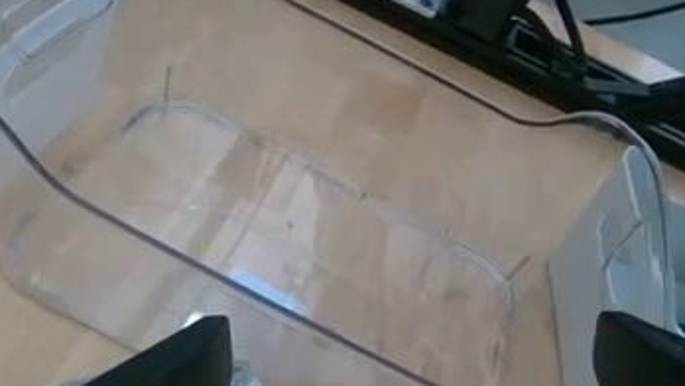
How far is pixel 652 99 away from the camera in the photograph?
0.487 m

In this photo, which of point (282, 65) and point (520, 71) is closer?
point (282, 65)

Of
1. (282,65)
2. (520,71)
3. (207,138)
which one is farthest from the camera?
(520,71)

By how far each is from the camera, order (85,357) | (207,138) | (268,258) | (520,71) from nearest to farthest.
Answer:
(85,357) < (268,258) < (207,138) < (520,71)

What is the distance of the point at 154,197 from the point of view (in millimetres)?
312

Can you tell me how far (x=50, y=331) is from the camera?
0.821 feet

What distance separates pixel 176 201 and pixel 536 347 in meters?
0.200

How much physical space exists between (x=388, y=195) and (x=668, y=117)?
26.0 centimetres

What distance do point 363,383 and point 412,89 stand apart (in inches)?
11.10

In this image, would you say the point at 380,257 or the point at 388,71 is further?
the point at 388,71

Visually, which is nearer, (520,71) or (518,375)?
(518,375)

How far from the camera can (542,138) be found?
0.470m

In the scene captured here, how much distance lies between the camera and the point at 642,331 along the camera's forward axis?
0.093 meters

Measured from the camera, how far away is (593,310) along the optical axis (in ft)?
0.985

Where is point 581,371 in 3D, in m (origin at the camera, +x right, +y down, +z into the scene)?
(0.118, 0.088, 0.308)

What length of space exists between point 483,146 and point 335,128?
110mm

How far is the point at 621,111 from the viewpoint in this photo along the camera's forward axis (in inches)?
19.45

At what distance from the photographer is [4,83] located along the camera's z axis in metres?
0.238

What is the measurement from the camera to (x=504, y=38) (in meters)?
0.503

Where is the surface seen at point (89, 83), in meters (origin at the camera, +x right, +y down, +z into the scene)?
(-0.126, -0.054, 0.321)

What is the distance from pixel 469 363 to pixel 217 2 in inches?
11.60

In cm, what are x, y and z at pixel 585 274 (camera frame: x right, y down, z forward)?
(12.2, 4.1, 31.6)

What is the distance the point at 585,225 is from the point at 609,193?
0.88 inches
